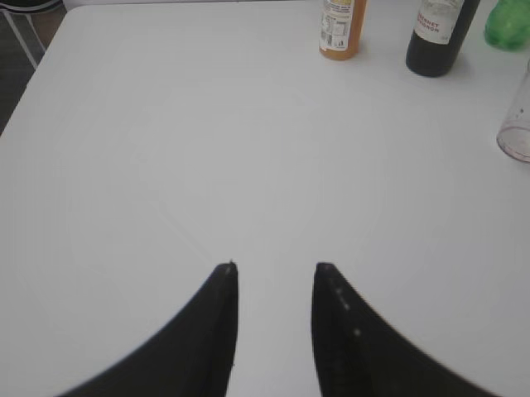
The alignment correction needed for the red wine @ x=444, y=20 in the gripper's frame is 18.9 cm to the right and 8.7 cm up.
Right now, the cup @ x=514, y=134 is 41.2 cm from the gripper tips.
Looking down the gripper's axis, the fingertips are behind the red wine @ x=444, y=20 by 38.5 cm.
